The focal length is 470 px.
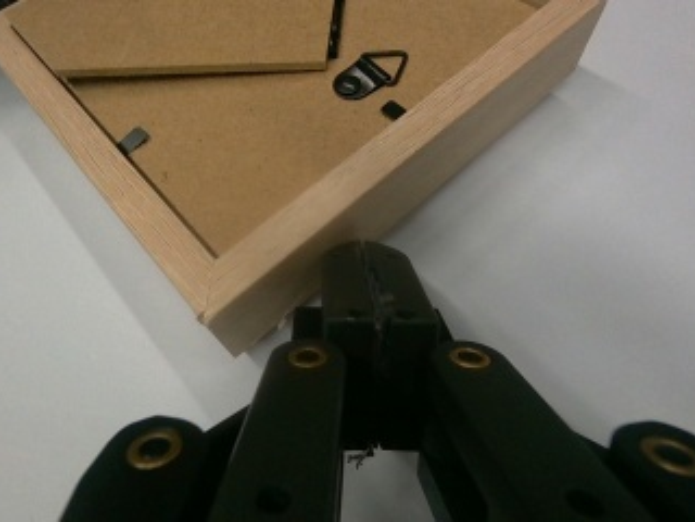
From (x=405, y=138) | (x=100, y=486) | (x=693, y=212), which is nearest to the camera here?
(x=100, y=486)

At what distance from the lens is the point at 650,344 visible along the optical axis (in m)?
0.11

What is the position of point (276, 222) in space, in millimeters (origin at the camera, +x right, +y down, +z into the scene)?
(-14, -7, 90)

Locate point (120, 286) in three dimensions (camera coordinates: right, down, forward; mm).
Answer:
(-60, 7, 120)

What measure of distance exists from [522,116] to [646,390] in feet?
0.24

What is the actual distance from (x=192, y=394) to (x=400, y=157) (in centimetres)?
7.0

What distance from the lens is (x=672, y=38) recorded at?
0.15m

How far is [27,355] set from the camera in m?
0.11

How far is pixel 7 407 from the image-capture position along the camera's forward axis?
106mm

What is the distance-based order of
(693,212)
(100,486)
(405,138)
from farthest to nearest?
(693,212)
(405,138)
(100,486)

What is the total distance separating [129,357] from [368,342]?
6.9 centimetres

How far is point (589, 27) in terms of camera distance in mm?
122

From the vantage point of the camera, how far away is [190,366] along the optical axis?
11.0 centimetres

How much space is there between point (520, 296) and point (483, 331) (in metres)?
0.01

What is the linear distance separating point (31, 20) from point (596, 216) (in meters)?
0.16

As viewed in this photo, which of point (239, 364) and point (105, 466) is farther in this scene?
point (239, 364)

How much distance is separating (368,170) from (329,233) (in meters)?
0.01

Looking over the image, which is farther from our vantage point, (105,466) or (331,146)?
(331,146)

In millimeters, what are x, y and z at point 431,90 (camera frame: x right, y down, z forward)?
(19, -39, 108)

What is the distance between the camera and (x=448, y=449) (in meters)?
0.07

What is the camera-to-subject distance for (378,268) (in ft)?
0.28

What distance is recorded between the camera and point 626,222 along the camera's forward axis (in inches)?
4.82
